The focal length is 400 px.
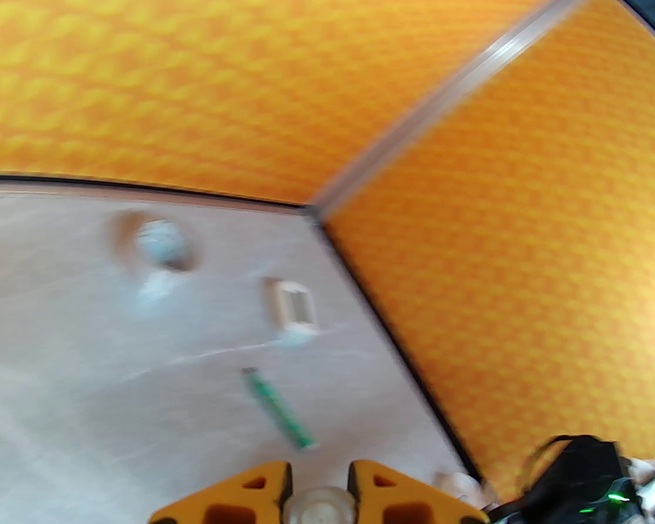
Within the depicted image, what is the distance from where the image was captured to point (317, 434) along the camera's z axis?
1.536 feet

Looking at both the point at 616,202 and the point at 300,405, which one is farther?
the point at 616,202

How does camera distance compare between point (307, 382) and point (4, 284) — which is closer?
point (4, 284)

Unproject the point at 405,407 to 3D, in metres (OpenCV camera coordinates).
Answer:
(0.141, 0.256, 0.662)

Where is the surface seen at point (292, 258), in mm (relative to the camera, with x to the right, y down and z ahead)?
(-60, -5, 690)

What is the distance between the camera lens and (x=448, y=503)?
6.5 cm

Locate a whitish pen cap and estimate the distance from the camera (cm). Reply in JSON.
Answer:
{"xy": [319, 518], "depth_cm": 6.4}

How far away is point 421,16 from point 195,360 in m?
0.591

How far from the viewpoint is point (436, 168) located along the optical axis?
0.777 meters

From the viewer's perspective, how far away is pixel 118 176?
1.572ft

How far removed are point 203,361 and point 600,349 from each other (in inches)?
27.63

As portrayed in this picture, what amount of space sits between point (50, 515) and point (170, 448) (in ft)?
0.471

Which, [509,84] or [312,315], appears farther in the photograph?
[509,84]

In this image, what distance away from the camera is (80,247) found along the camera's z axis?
37.3 cm

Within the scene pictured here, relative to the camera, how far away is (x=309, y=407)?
0.491 meters

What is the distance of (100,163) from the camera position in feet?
1.444

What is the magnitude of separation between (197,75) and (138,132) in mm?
104

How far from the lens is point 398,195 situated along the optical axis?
2.696 feet
